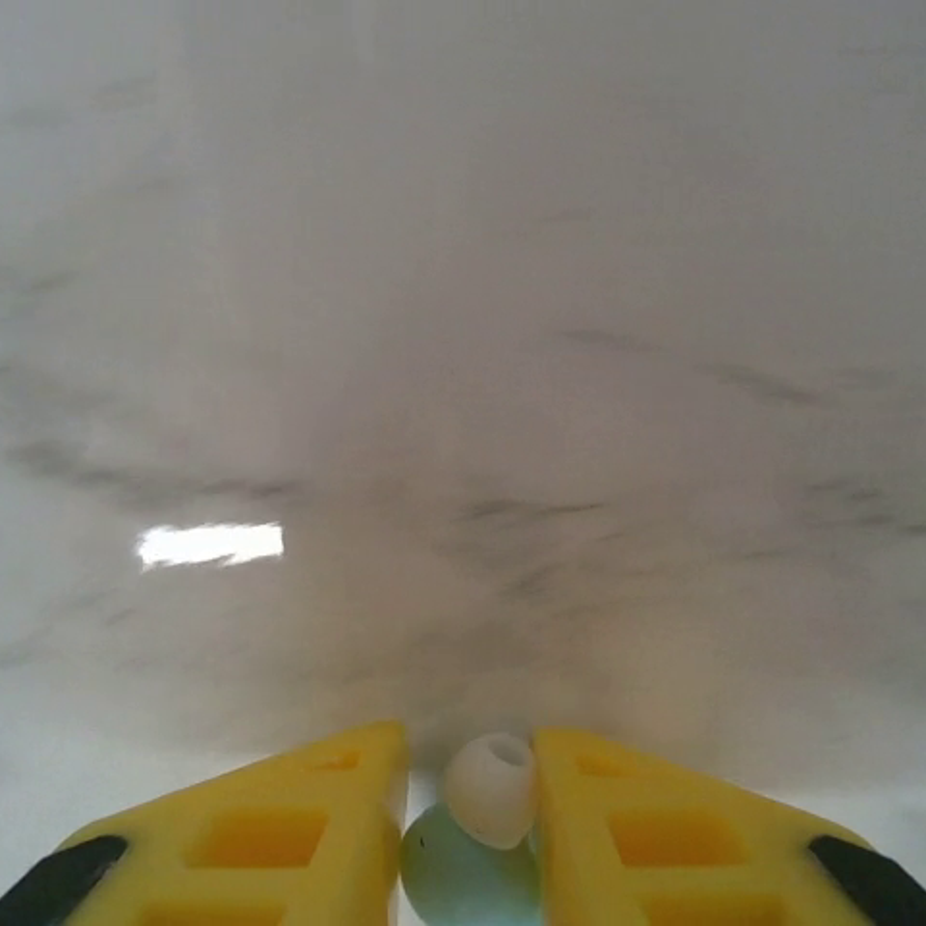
to point at the teal earbud located at (x=469, y=872) how must the gripper move in left right and up down
In inches, please. Count right and up as positive.
Answer:
0.0, -0.2
What depth would a depth sensor at the camera report for the teal earbud located at (x=469, y=872)? In inches, please.
Answer:
3.3
